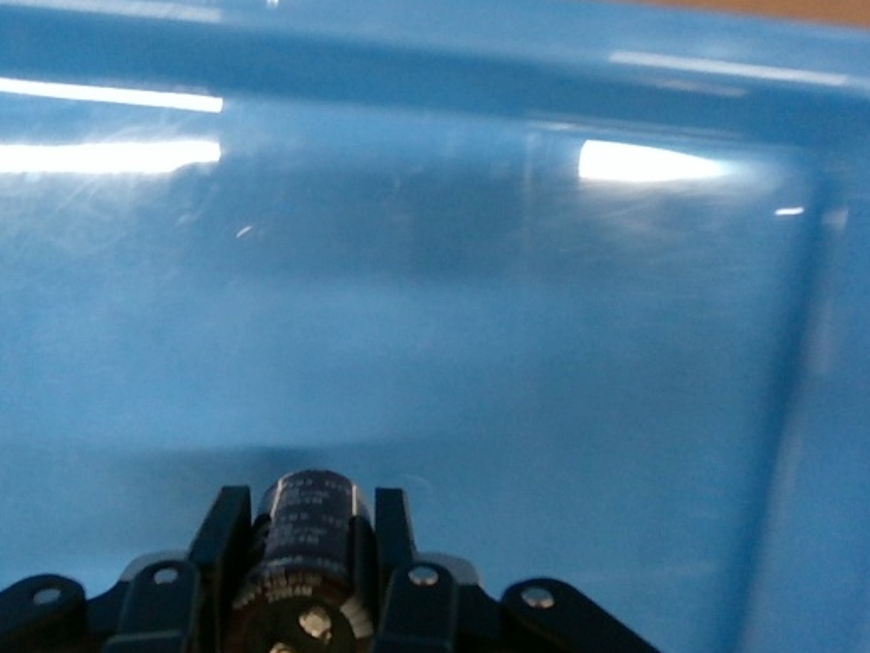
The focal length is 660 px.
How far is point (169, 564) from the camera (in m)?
0.120
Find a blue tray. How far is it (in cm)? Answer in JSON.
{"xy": [363, 297], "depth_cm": 17.8}
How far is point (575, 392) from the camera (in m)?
0.188
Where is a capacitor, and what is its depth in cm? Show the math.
Position in the image: (299, 574)
Edge pixels: (238, 585), (371, 585)
Size in the image = 371 − 238 = 133 px
Physical size ≈ 2.5 cm
Depth = focal length × physical size / size in the image = 660 × 2.5 / 133 = 12.4 cm
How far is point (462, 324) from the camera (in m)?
0.181
